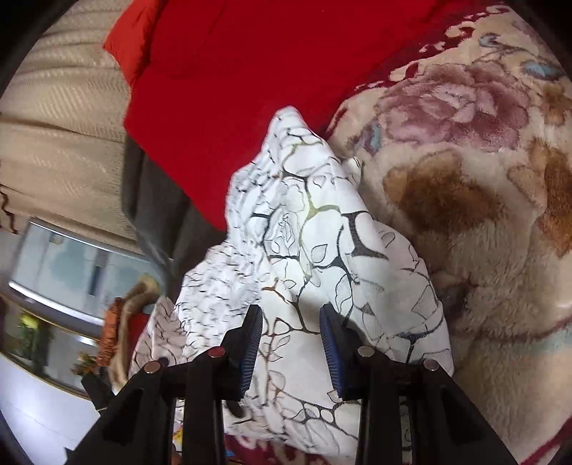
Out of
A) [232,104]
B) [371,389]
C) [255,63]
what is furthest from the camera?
[232,104]

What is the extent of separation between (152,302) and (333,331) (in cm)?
100.4

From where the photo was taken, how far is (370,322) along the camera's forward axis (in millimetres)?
95

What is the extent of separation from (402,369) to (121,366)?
2.816ft

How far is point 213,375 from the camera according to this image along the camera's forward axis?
67 millimetres

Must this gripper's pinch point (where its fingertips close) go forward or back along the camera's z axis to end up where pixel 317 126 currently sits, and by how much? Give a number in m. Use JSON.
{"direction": "forward", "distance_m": 0.179}

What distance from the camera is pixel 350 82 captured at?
0.248 meters

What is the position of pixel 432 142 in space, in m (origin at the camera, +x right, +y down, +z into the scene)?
(0.101, -0.078, 0.117)

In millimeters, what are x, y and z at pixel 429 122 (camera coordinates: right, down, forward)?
(110, -102, 124)

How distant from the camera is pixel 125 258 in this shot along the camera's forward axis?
108.0cm

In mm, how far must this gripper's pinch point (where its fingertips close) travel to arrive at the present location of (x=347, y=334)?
45

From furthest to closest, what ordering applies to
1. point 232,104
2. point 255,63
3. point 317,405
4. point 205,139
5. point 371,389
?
point 205,139 → point 232,104 → point 255,63 → point 317,405 → point 371,389

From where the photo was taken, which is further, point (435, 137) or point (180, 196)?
point (180, 196)

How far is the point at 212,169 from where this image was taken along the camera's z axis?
0.429m

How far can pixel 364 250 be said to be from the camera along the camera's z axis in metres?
0.102

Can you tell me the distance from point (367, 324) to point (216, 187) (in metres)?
0.438

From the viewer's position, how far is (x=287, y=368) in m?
0.124

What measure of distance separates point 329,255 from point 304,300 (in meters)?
0.036

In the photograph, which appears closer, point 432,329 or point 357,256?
point 432,329

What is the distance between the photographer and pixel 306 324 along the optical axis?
13.2 cm

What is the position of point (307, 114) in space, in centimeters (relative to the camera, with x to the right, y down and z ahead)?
(3.0, -22.1, 30.5)

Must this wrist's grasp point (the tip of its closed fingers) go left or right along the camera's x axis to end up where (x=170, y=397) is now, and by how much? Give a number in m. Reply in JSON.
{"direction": "left", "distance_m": 0.045}

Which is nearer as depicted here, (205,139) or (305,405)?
(305,405)

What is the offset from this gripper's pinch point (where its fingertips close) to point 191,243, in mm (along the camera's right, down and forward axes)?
(-298, -61, 489)

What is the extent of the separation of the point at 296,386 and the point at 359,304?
0.064 meters

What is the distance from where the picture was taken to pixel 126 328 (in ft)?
2.049

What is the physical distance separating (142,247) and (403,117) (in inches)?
50.09
